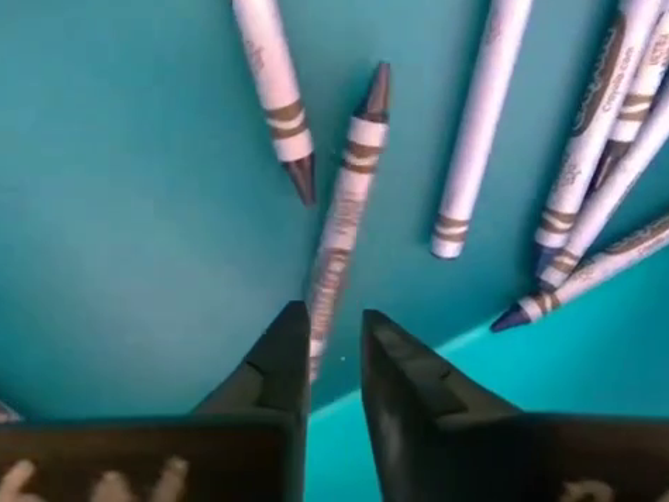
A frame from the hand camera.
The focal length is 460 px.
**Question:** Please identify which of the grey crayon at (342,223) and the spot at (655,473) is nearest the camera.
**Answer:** The spot at (655,473).

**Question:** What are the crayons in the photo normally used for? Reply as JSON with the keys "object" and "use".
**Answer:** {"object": "crayon", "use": "drawing and colouring"}

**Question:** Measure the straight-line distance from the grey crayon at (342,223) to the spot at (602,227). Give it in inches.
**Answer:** Approx. 2.9 inches.

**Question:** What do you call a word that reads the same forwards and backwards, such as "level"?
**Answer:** A palindrome

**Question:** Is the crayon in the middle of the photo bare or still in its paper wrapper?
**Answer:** Still in its wrapper

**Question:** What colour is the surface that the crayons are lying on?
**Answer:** The surface is teal, a blue-green colour.

